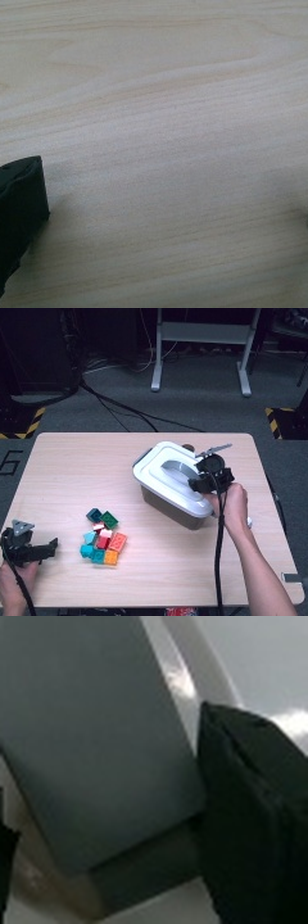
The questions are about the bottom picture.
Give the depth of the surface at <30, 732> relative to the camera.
I'd estimate 3.6 inches.
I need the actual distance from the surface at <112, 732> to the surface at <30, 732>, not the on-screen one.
Somewhere around 0.4 inches.
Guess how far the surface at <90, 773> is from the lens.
Looks like 3.7 inches.
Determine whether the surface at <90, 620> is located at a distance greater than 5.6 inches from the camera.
No
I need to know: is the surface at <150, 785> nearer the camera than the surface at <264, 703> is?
Yes
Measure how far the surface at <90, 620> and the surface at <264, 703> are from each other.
Roughly 4.5 inches.
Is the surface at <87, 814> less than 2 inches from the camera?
No
